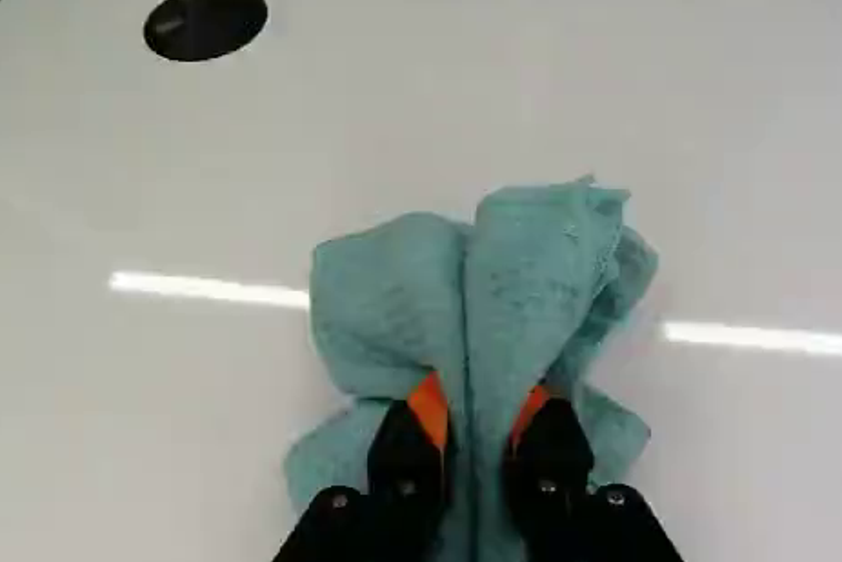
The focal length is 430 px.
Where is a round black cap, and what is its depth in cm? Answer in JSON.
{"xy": [204, 24], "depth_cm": 30.9}
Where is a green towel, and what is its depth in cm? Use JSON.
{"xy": [544, 271], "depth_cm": 14.9}
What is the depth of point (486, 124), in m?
0.275
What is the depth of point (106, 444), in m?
0.192
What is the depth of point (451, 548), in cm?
13.0
